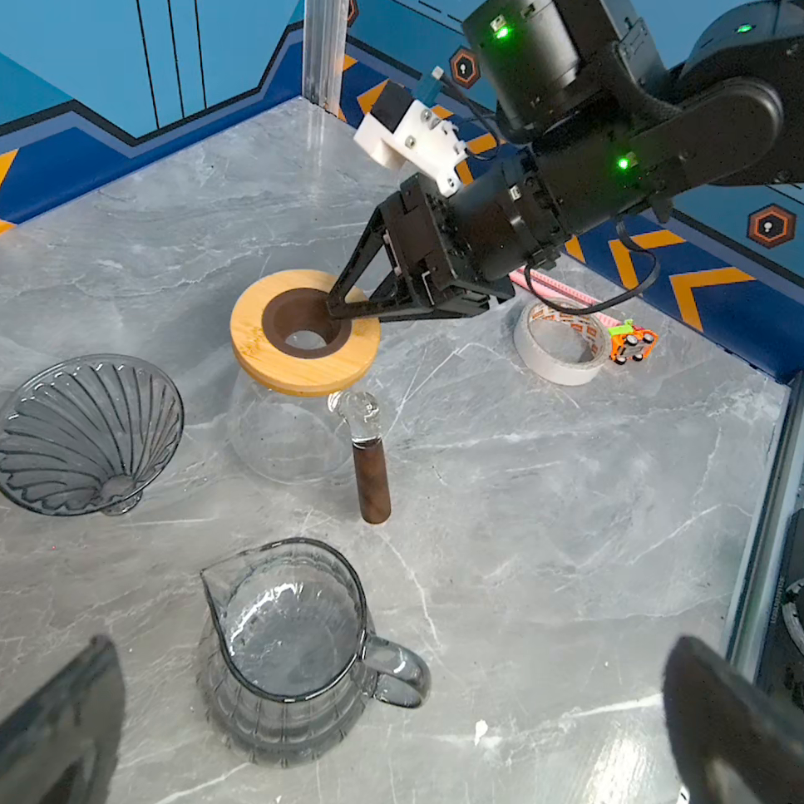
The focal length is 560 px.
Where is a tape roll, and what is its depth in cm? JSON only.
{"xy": [563, 346], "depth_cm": 57.9}
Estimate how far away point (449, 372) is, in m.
0.54
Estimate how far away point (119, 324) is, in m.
0.51
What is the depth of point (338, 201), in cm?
66.5
